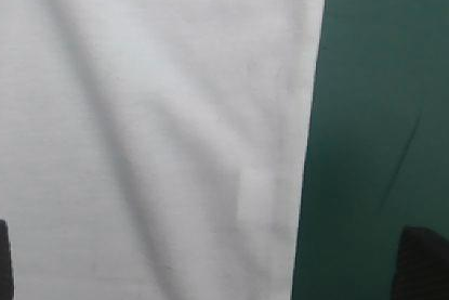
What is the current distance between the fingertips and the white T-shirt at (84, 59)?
0.114 m
